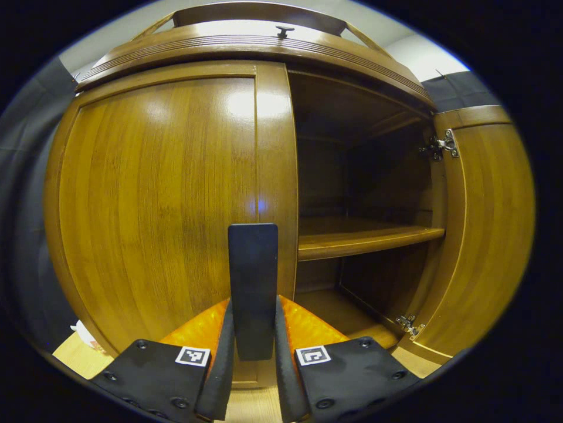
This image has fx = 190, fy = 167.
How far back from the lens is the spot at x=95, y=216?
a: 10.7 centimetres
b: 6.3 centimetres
a
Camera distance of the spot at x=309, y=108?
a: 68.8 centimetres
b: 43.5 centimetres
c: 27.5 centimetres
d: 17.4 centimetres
c
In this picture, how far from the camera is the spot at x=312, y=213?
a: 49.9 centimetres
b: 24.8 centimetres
a
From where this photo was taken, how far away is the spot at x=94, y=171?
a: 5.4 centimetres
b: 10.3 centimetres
b
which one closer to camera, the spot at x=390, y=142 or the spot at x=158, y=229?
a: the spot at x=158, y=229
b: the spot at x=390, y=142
a
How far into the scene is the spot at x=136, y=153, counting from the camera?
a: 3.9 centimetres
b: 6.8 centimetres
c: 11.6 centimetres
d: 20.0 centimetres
c
